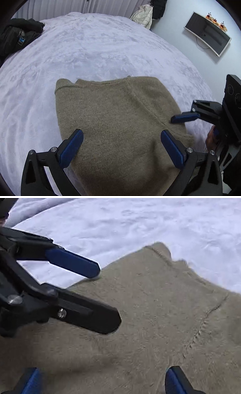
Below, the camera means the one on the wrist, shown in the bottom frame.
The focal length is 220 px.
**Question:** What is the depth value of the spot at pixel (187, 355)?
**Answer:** It's about 16.1 cm away.

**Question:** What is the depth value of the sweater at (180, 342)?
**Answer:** It's about 17.4 cm away.

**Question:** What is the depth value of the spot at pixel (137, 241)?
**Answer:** It's about 39.5 cm away.

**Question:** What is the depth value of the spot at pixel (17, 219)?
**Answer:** It's about 60.7 cm away.

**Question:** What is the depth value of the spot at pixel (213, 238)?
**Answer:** It's about 36.5 cm away.

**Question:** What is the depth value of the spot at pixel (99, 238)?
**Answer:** It's about 42.5 cm away.

